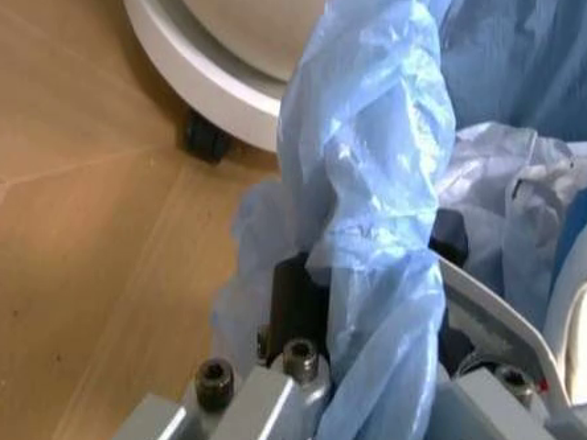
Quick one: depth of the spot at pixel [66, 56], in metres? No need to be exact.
Around 0.50 m.
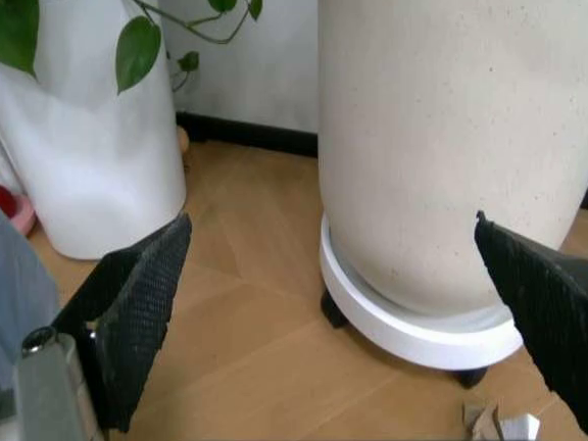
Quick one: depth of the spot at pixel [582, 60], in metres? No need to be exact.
Around 0.28 m.
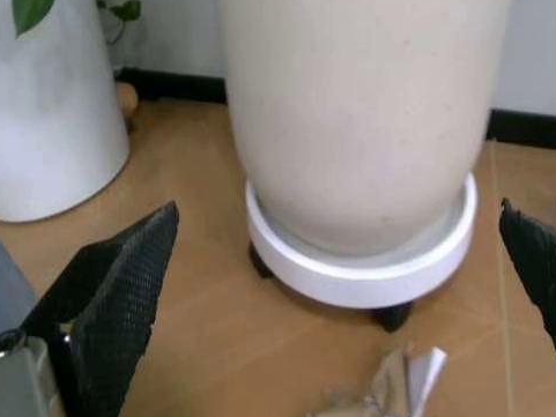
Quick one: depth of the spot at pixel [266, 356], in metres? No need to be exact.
Around 0.56 m.
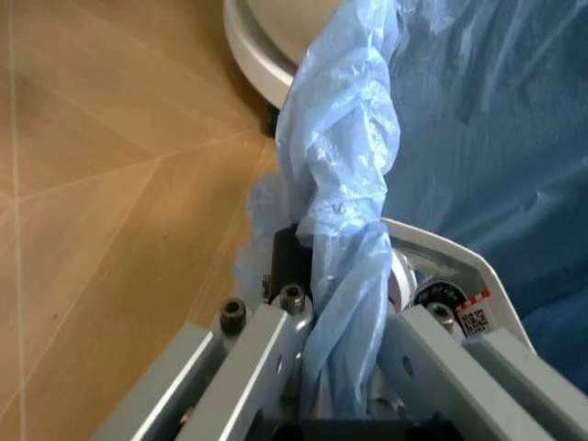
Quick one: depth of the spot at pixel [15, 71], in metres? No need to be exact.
Around 0.49 m.
